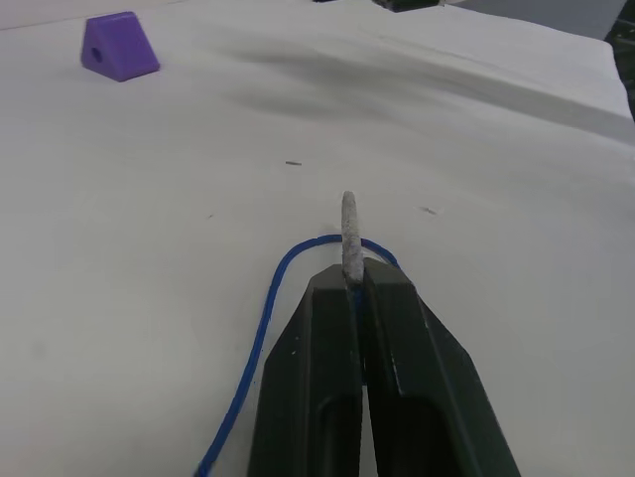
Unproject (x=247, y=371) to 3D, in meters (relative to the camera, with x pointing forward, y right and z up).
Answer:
(0.095, -0.017, -0.033)

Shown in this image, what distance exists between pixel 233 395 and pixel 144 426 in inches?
0.78

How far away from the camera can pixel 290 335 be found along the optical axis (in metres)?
0.069

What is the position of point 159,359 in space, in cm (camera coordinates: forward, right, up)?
(9.6, -3.9, -3.0)

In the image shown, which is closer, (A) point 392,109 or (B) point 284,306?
(B) point 284,306

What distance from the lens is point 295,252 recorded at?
0.128 m

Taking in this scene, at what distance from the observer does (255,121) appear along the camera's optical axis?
8.09 inches

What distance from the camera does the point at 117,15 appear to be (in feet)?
0.686

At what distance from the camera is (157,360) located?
0.315 ft

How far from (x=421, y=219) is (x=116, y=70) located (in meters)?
0.189

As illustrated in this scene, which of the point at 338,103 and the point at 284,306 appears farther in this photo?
the point at 338,103

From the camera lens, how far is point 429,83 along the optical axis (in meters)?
0.287

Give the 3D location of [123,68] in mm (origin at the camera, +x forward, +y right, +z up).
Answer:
(221, -111, 97)

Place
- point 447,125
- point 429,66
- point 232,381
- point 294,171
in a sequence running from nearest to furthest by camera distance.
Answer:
point 232,381 < point 294,171 < point 447,125 < point 429,66

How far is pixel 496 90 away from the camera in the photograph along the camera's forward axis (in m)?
0.297

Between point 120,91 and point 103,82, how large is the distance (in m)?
0.016

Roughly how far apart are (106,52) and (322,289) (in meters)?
0.210

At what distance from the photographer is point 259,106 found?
0.220 m

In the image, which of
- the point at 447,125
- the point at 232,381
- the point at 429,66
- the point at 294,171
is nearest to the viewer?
the point at 232,381

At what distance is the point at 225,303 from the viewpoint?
0.363ft

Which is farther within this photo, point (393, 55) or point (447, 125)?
point (393, 55)
